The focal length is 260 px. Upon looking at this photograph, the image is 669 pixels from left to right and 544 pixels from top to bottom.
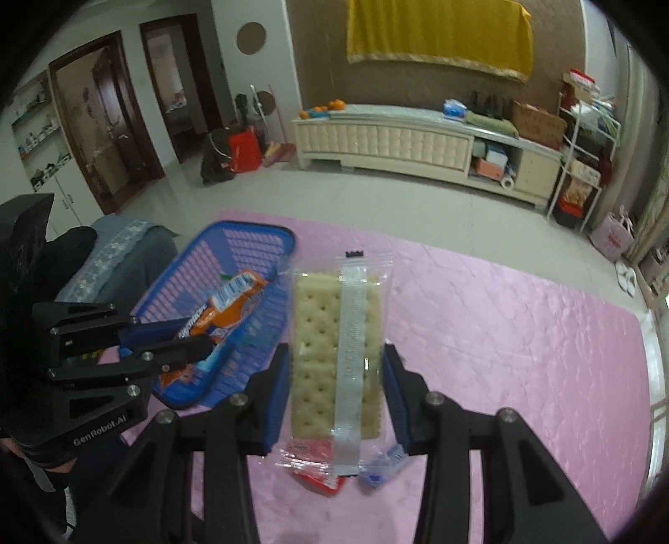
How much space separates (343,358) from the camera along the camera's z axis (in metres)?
0.113

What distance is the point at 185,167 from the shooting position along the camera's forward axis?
2167 millimetres

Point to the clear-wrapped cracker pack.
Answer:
[335, 335]

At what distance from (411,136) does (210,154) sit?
4.510 ft

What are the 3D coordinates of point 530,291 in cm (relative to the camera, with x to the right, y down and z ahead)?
(34.5, 1.4, 35.9)

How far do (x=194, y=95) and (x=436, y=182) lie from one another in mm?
3185

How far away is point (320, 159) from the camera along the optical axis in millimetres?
1715

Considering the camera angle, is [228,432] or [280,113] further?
[280,113]

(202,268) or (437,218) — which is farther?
(437,218)

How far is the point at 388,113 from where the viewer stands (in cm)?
119.6

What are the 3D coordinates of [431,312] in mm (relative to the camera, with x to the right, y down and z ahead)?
(143, 43, 364)

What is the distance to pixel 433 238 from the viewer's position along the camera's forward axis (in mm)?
1095

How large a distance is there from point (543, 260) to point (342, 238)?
109.8cm

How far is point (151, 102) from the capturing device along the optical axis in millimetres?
1578

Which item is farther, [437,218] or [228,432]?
[437,218]

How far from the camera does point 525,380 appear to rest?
267 mm

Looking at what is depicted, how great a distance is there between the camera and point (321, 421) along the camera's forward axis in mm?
102

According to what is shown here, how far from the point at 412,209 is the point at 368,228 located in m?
0.277
